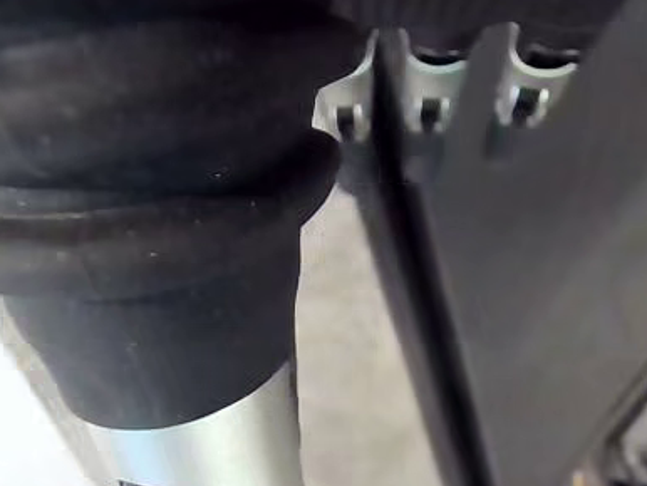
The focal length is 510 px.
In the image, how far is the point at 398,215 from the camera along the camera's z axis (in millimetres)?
255

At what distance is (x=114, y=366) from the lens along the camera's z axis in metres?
0.065

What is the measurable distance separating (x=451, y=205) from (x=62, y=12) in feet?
0.811

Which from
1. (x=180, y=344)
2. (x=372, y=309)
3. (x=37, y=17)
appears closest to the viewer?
(x=37, y=17)

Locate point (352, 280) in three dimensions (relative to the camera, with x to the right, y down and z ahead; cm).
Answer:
(1.5, 1.8, 24.5)

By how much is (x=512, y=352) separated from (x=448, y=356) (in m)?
0.059

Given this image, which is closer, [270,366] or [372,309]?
[270,366]

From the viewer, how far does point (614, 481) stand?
0.946m

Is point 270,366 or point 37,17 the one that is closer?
point 37,17

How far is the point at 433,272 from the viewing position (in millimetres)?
272

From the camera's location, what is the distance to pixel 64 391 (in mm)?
72

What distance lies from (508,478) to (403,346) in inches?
5.98

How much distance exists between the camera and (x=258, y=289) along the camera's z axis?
0.067 m

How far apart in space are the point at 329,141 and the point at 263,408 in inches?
1.56

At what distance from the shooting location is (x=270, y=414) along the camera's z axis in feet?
0.246

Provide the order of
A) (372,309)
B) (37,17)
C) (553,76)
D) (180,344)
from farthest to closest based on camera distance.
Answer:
(372,309)
(553,76)
(180,344)
(37,17)

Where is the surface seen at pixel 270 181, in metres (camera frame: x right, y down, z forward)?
(-0.006, -0.008, 0.063)

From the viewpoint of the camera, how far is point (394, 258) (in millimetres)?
256

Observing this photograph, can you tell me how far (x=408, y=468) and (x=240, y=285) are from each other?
0.255 metres

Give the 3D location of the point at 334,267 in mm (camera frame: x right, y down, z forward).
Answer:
(6, 11, 238)

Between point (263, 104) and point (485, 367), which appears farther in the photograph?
point (485, 367)

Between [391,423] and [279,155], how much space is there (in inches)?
9.34

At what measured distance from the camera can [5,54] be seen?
46 mm
